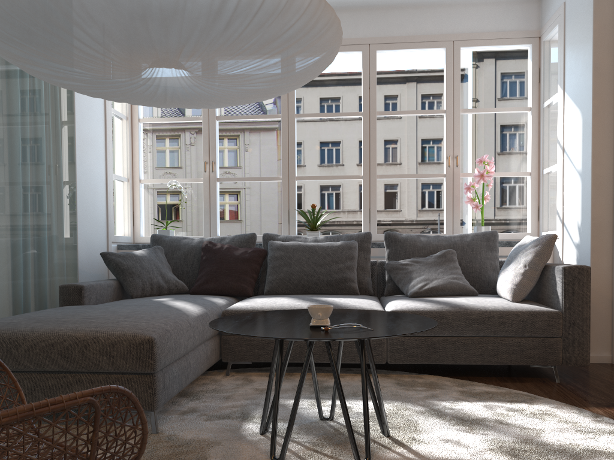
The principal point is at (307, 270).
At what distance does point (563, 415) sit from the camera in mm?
2305

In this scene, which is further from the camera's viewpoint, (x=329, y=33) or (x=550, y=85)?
(x=550, y=85)

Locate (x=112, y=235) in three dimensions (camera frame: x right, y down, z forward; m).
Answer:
(-1.56, -0.27, 4.26)

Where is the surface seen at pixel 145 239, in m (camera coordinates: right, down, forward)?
(-1.42, -0.27, 4.66)

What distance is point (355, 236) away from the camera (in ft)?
12.9

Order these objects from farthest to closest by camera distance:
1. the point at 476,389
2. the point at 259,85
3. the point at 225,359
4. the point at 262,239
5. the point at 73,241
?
the point at 262,239, the point at 73,241, the point at 225,359, the point at 476,389, the point at 259,85

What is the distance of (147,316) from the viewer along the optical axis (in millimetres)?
2476

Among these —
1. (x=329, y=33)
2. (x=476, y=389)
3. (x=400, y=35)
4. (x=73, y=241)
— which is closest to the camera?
(x=329, y=33)

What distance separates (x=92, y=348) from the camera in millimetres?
2108

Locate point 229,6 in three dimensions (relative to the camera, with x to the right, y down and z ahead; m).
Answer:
(-0.25, -0.85, 1.70)

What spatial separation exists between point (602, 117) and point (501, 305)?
148 centimetres

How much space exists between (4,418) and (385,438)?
4.69 feet

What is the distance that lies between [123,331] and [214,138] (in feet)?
9.16

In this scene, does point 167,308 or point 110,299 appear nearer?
point 167,308

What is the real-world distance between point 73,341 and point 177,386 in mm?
483

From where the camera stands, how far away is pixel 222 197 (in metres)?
61.8

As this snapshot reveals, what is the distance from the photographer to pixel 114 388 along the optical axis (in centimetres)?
114

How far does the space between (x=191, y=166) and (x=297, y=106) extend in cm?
1413

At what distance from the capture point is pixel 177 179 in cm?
463

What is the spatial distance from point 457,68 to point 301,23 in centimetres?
292

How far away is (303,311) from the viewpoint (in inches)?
92.0

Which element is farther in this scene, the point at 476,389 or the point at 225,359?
the point at 225,359

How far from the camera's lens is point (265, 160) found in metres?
60.5
